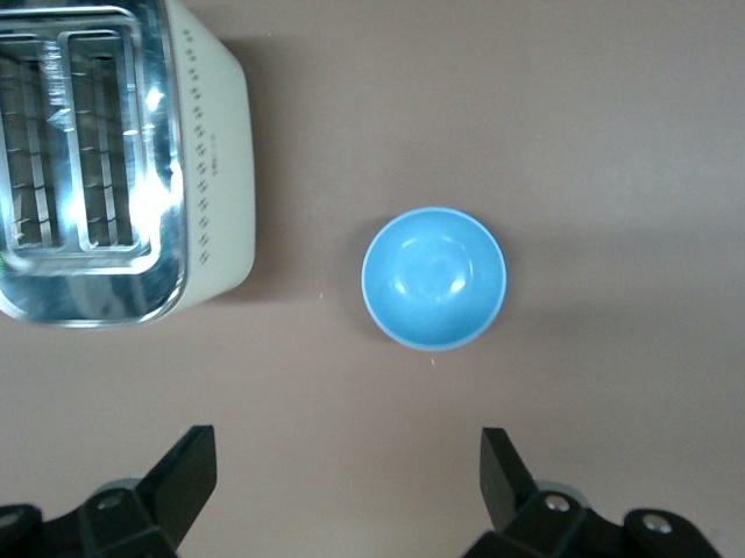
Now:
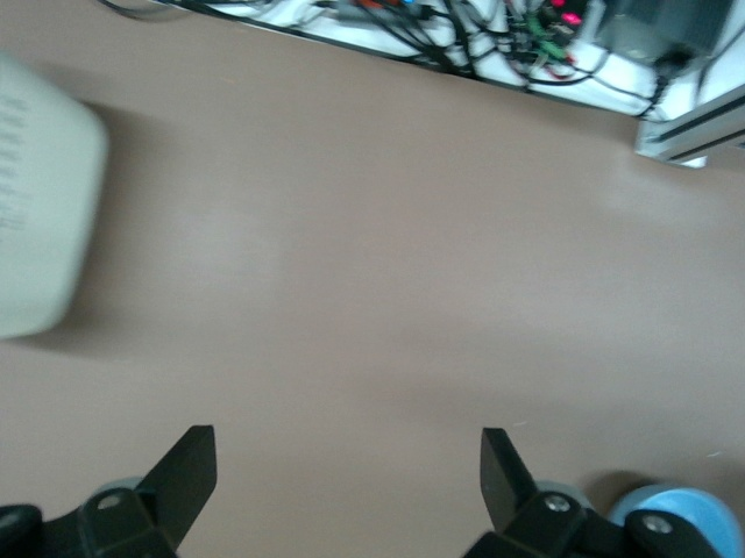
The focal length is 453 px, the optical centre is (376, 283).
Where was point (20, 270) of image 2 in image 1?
[226, 218]
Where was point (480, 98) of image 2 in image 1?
out of view
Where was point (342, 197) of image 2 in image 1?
[504, 69]
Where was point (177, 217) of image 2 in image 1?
[334, 139]
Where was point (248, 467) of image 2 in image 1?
[465, 377]
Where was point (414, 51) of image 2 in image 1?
out of view
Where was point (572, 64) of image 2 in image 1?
out of view
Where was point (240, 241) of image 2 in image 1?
[405, 147]
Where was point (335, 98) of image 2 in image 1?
out of view
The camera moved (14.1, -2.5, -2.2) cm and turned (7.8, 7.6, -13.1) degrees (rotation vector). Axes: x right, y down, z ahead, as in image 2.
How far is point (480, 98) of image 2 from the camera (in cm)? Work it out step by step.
Same point in image 1: out of view, so can't triangulate
Estimated depth ≈ 51.0 cm
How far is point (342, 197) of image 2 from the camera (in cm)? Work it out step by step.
Same point in image 1: (504, 69)
Lens distortion: small
Corrected for the turn = (504, 69) rotated by (-7.8, -7.6, 13.1) degrees = (472, 170)
Disparity in x = 472 - 342 = 130 px
Pixels from centre = 472 - 376 = 96 px
Depth = (focal length * move right - pixels from centre * move ahead) / disparity = (453 * 14.1 - 96 * (-2.2)) / 130 = (6387.3 - (-211.2)) / 130 = 6598.5 / 130 = 50.8 cm
